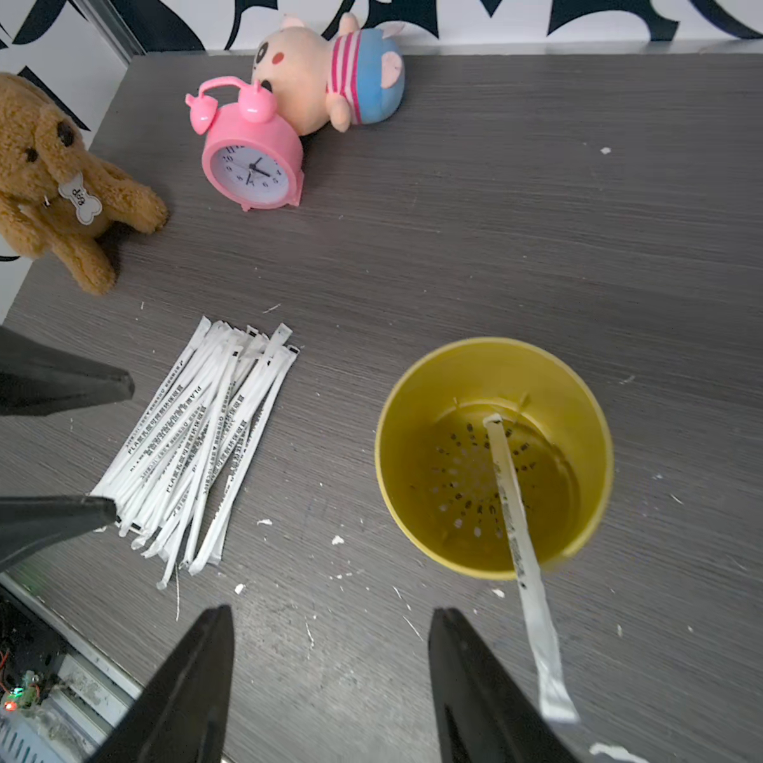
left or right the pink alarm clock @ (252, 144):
Left.
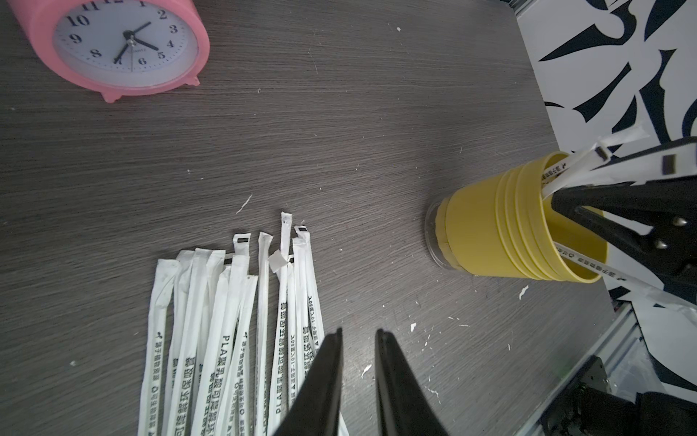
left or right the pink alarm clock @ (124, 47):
Left.
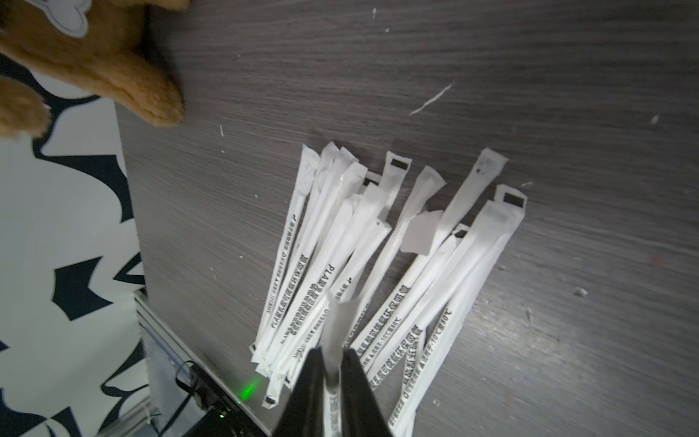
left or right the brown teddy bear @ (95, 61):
Left.
